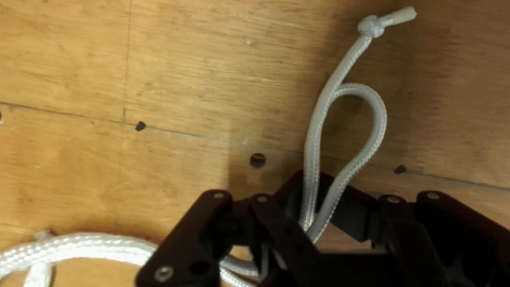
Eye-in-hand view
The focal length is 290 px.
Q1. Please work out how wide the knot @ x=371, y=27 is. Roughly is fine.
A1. around 12 millimeters

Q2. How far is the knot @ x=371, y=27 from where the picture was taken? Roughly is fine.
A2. around 140 millimeters

